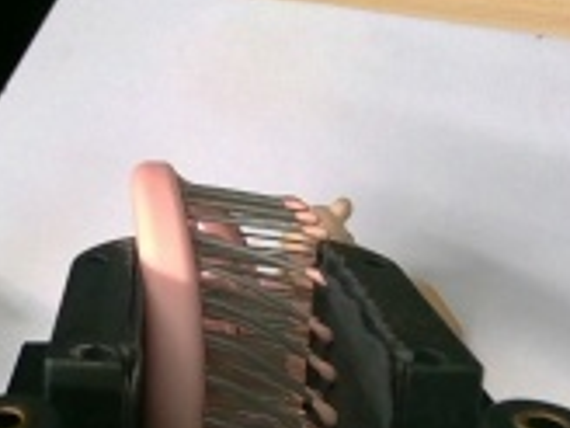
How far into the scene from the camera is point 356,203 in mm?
431

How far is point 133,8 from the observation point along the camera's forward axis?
0.588 m

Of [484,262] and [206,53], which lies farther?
[206,53]

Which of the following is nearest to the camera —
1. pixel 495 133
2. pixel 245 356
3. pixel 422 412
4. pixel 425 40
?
pixel 422 412

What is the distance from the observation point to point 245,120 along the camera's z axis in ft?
1.613

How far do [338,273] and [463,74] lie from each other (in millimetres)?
357

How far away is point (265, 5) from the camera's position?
0.528m

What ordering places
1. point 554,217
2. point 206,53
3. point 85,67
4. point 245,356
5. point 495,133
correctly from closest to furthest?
point 245,356 < point 554,217 < point 495,133 < point 206,53 < point 85,67

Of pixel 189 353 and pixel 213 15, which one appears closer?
pixel 189 353

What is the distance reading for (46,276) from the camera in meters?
0.507

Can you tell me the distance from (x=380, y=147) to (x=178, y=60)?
17.8 cm

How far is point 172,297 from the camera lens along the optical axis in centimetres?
9.4

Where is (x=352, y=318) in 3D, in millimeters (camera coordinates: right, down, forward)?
(8, 12, 93)

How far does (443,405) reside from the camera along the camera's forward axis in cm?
7.8

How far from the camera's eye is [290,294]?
0.116 metres

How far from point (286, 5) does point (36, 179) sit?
222 millimetres

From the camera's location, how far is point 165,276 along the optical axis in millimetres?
96

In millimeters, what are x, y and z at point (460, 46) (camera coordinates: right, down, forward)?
(95, -93, 448)

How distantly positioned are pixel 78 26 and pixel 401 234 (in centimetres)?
34.6

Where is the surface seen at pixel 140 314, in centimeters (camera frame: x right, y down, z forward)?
(-1.7, 1.2, 8.7)

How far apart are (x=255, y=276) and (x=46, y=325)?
408 mm

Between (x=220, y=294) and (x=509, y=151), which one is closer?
(x=220, y=294)

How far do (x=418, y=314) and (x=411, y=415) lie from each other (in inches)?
0.55
